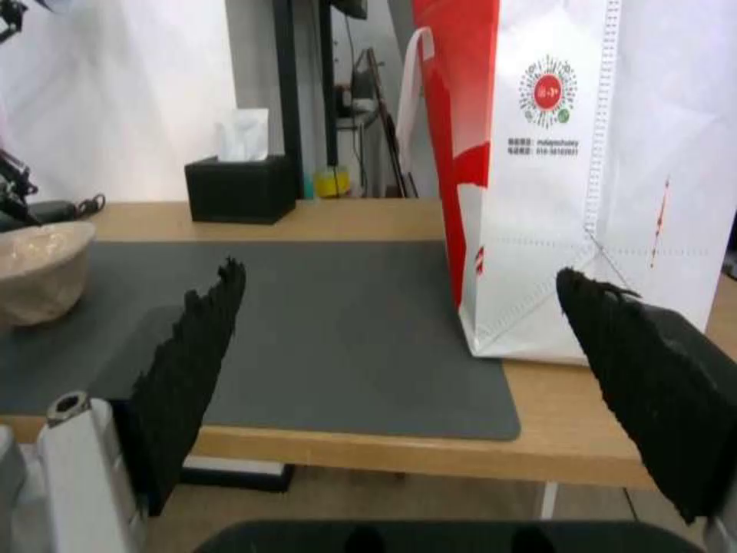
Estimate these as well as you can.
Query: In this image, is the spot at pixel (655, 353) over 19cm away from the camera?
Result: no
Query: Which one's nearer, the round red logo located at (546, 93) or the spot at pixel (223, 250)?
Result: the round red logo located at (546, 93)
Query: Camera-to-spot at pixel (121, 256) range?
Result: roughly 67cm
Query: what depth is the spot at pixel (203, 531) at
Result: roughly 118cm
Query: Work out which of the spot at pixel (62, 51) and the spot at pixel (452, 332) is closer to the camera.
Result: the spot at pixel (452, 332)
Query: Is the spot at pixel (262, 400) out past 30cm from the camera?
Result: yes
